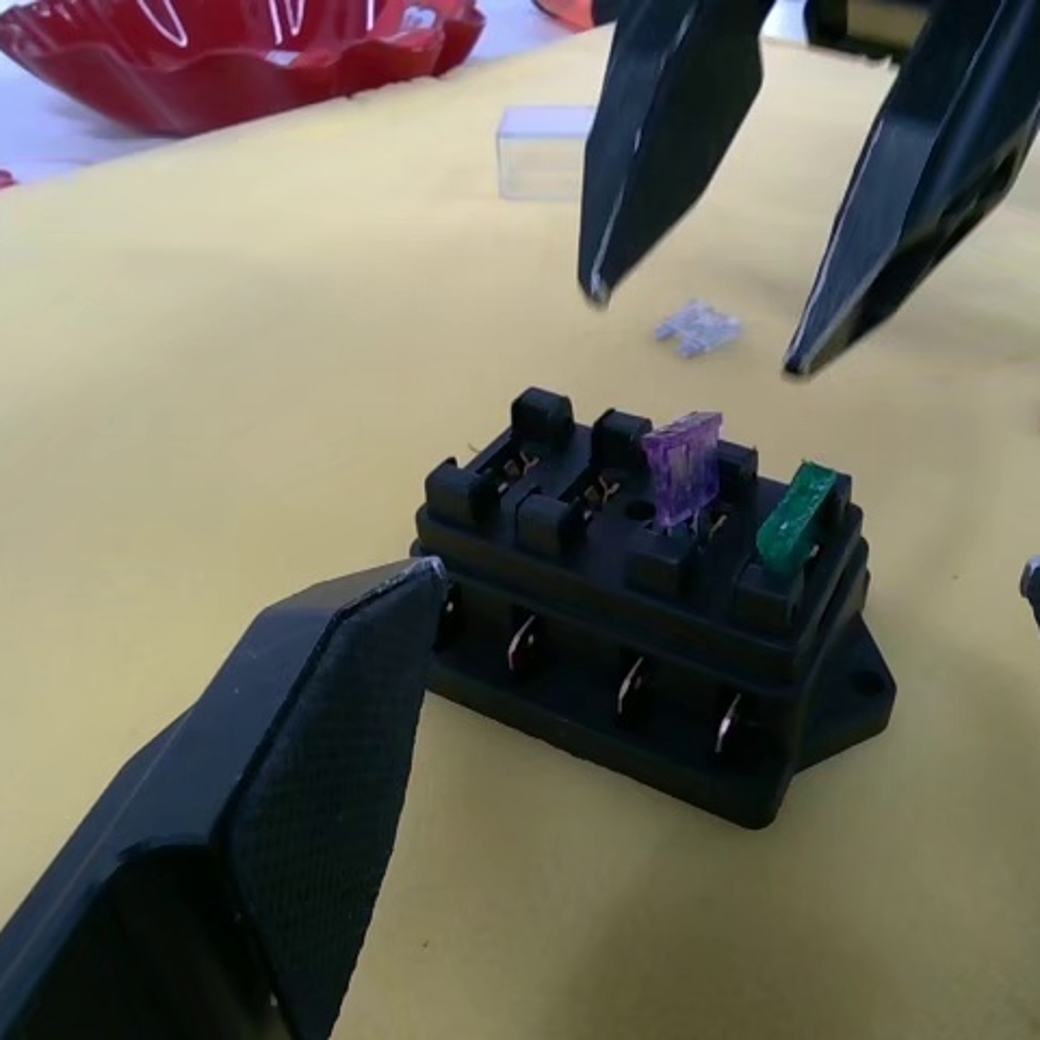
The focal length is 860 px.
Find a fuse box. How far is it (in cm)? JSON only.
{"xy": [648, 631], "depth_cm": 12.3}
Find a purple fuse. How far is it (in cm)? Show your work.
Location: (681, 466)
Edges: (680, 419), (697, 517)
Span in the image = √((697 − 680)² + (517 − 419)²) = 99 px
Actual span ≈ 1.5 cm
Depth = focal length × actual span ÷ span in the image = 860 × 1.5 ÷ 99 = 13.0 cm
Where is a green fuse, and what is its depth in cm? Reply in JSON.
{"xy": [800, 514], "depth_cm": 12.0}
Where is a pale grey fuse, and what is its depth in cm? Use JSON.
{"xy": [698, 330], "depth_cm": 23.1}
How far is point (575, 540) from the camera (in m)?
0.128
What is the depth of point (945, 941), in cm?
10.4
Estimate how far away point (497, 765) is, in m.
0.127
